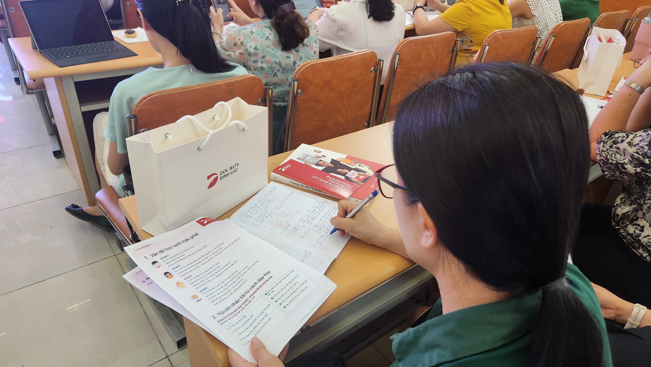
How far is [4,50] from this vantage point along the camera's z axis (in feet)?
15.3

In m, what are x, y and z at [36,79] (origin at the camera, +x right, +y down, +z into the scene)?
(-1.70, -0.61, 2.24)

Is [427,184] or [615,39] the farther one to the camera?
[615,39]

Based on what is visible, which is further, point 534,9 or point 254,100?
point 534,9

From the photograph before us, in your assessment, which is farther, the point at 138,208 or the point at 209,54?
the point at 209,54

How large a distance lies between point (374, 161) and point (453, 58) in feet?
4.30

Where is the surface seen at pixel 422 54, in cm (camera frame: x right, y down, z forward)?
(48, -64, 190)

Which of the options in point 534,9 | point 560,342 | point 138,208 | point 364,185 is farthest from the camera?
point 534,9

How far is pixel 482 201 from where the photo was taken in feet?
1.41

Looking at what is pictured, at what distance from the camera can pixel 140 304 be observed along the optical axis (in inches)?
60.4

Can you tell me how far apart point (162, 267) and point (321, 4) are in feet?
9.11

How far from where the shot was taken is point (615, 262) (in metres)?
1.18

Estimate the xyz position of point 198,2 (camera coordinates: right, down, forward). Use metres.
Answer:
(-0.46, -0.66, 1.39)

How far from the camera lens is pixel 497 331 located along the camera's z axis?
49 cm

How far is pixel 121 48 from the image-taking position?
1875 millimetres

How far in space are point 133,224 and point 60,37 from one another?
1462 millimetres

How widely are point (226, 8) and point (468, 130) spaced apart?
2466 mm

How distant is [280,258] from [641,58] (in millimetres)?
2820

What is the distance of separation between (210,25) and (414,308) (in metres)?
1.27

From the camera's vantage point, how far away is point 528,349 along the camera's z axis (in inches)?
19.1

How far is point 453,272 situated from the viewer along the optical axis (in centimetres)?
56

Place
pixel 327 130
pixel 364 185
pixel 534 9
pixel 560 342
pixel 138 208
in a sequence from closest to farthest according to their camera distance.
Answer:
pixel 560 342, pixel 138 208, pixel 364 185, pixel 327 130, pixel 534 9

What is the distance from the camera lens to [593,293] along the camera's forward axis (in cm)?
62
